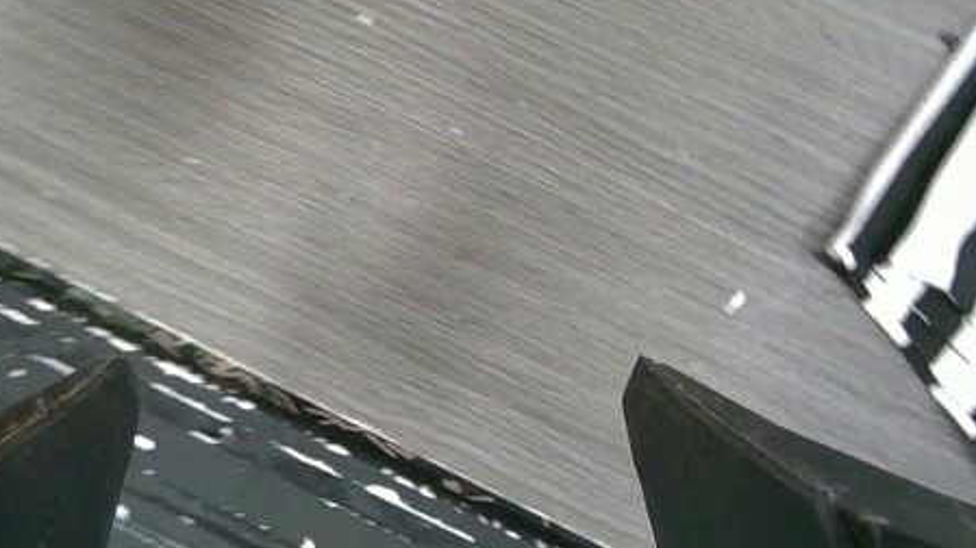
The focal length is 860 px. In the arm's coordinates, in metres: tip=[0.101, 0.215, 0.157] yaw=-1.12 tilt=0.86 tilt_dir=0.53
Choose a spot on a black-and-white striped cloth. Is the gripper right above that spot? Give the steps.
Black-and-white striped cloth: pixel (964, 246)
Spot straight below the gripper: (422, 323)
Gap right in the image ≈ 0.172 m
Gap up in the image ≈ 0.025 m
Image right, in the arm's axes = (cos(yaw), sin(yaw)) = (cos(-1.12), sin(-1.12)) = (0.436, -0.900)
Image up, in the arm's axes = (-sin(yaw), cos(yaw)) = (0.900, 0.436)
Move = gap right × image right + gap up × image up = 0.172 × (0.436, -0.900) + 0.025 × (0.900, 0.436) = (0.097, -0.144) m
New position = tip + move = (0.101, 0.215) + (0.097, -0.144) = (0.198, 0.071) m
Length of the move = √(0.097² + (-0.144)²) = 0.174 m
Lined up (within 0.02 m)? 0.174 ≥ 0.02, so no
